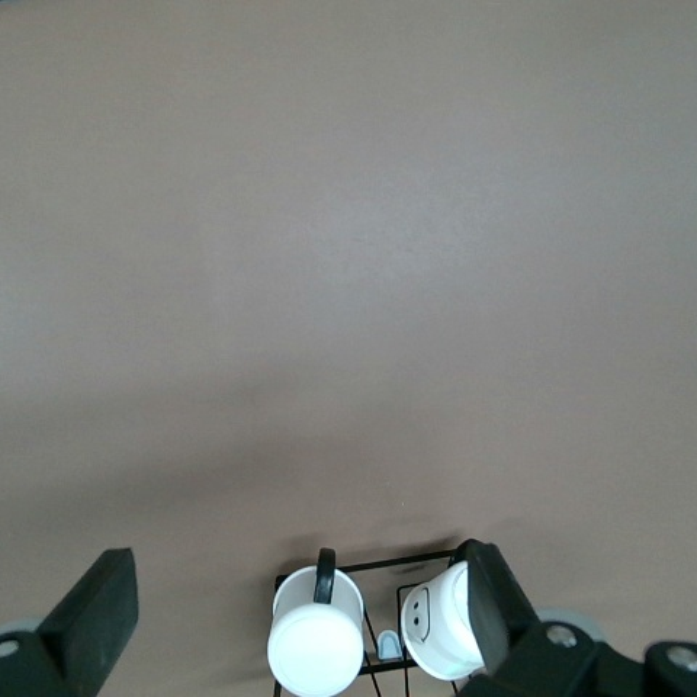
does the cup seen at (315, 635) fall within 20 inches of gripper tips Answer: yep
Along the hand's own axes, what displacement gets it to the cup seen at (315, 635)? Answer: left by 0.3 inches, then down by 8.8 inches, then forward by 11.7 inches
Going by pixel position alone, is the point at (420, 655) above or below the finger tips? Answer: below
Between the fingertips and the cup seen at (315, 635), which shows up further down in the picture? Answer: the cup seen at (315, 635)
